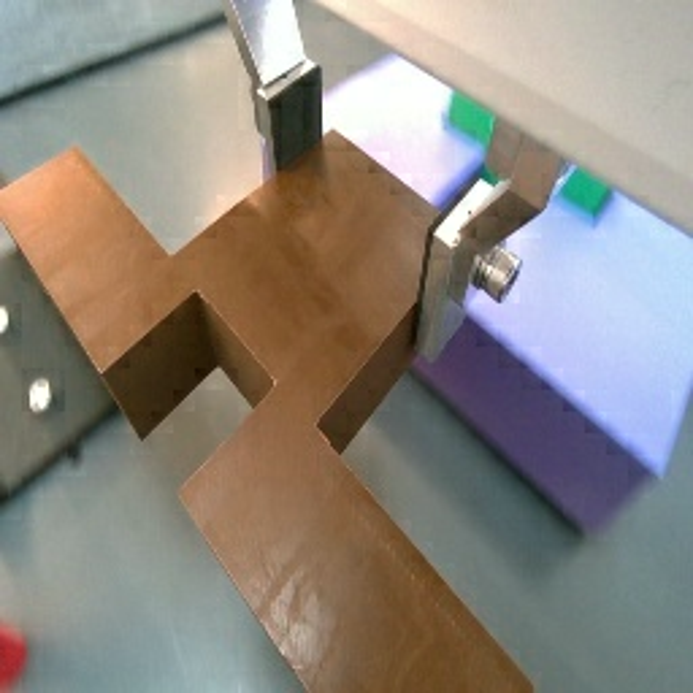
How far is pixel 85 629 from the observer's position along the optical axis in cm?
16.7

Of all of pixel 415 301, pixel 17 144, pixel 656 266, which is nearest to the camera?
pixel 415 301

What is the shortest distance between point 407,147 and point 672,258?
15.1cm

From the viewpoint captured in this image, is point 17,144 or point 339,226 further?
point 17,144

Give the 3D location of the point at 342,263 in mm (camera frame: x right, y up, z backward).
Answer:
(1, 19, -132)

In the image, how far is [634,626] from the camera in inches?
7.20

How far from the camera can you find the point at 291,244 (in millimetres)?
135

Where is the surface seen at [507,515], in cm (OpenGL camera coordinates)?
(8.2, -6.2, -20.4)

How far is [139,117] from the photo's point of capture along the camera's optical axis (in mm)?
349

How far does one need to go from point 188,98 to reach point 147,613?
1.044 ft

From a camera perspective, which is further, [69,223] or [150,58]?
[150,58]

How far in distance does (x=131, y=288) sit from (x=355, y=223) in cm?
7.2

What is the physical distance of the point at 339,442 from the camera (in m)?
0.12

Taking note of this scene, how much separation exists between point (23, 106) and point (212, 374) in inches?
10.75

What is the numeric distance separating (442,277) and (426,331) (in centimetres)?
1.8

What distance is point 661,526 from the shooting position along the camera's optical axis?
0.677 ft

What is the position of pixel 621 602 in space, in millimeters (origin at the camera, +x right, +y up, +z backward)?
(127, -86, -188)

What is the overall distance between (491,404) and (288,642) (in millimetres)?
148

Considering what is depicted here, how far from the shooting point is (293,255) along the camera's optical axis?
13.3 centimetres

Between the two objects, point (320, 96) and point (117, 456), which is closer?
point (320, 96)

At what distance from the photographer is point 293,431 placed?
0.11 meters

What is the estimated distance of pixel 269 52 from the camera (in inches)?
5.39

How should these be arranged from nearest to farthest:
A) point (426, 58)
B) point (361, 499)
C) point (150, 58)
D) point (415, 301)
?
point (426, 58)
point (361, 499)
point (415, 301)
point (150, 58)
